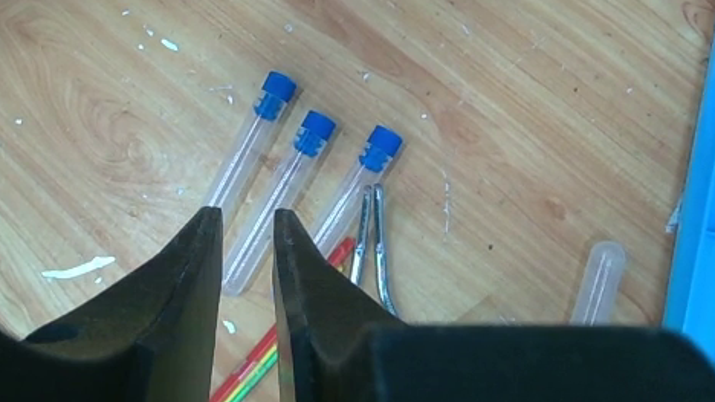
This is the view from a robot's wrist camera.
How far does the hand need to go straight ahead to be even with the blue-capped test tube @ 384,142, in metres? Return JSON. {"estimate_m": 0.074}
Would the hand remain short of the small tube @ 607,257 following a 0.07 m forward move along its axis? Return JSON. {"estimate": false}
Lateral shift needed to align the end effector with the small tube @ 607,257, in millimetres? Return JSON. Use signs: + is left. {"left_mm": -135}
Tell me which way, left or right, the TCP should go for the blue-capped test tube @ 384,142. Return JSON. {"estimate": "right"}
